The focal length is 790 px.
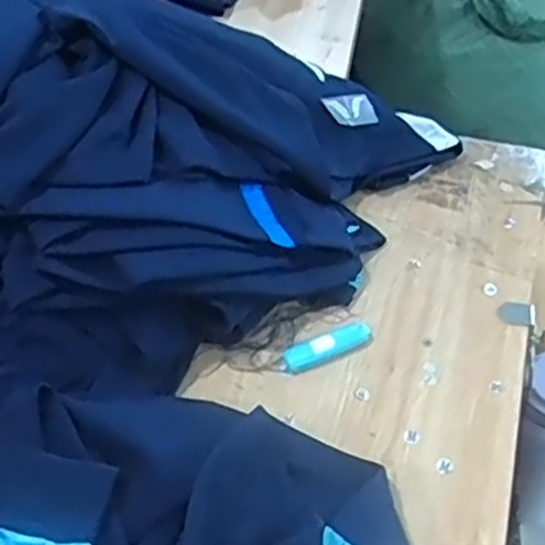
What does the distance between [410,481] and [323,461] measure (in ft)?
0.218

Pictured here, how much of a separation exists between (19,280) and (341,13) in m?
0.600

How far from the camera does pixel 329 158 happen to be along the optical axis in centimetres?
65.9

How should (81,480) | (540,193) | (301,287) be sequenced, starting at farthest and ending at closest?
(540,193), (301,287), (81,480)

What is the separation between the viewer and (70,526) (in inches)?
18.58

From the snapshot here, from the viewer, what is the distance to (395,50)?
1539 millimetres

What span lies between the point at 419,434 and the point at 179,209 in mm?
236

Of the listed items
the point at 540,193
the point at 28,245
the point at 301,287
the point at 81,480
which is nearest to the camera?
the point at 81,480

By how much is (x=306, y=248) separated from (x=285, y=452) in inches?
6.48

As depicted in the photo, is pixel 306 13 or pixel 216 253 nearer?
pixel 216 253

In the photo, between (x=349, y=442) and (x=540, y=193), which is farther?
(x=540, y=193)

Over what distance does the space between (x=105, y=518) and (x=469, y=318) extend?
31.4 cm

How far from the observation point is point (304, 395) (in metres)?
0.581

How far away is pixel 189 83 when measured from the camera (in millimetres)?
613

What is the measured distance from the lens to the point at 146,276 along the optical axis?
549mm

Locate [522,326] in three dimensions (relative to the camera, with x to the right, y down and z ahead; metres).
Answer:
(0.200, 0.043, 0.618)

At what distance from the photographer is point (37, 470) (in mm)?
492

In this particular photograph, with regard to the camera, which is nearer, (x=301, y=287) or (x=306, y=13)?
(x=301, y=287)

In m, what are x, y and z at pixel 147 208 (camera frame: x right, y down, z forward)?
(-0.088, -0.045, 0.566)

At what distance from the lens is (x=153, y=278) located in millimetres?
549

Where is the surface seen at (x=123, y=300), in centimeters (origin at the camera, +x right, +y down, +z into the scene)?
(-10.1, 1.9, 54.8)

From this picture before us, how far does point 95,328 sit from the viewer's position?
555mm

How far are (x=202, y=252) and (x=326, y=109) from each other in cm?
18.9
